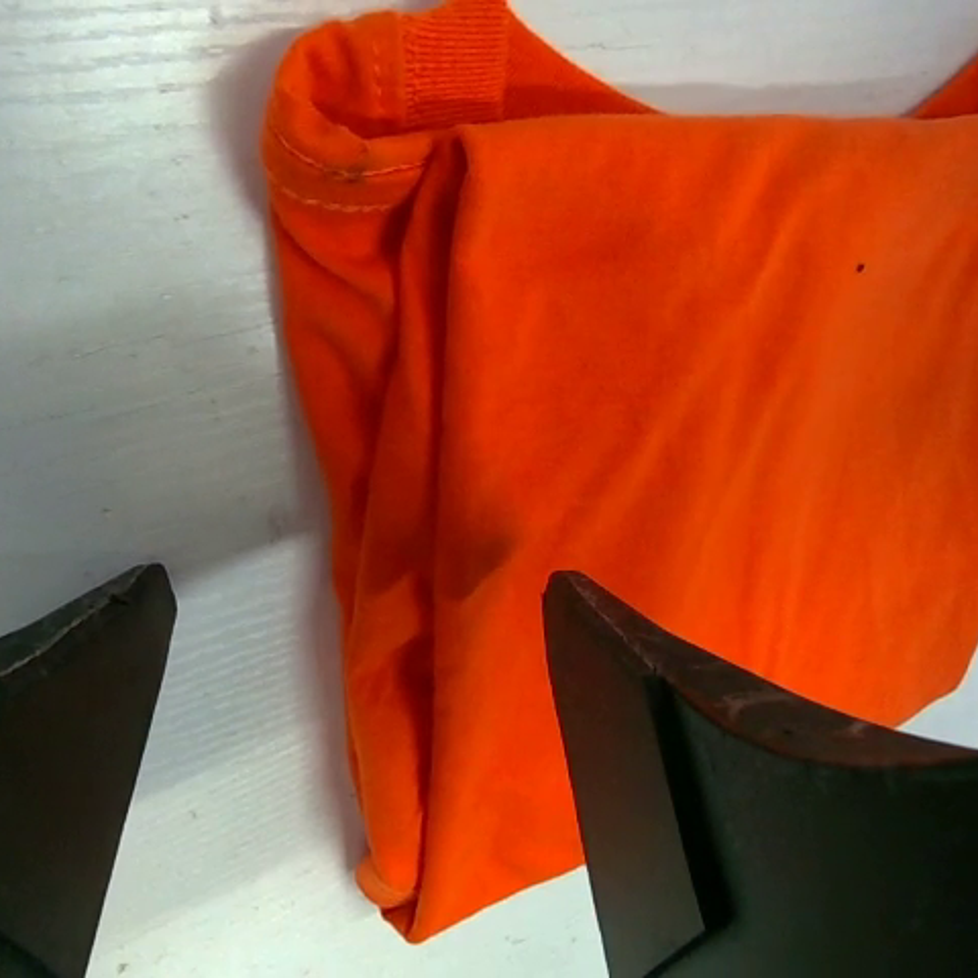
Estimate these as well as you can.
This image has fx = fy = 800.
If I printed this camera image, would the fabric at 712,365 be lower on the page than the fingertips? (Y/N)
N.
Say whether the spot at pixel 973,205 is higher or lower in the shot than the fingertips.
Higher.
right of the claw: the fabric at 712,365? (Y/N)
Y.
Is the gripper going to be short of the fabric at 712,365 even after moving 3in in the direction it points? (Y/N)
N.
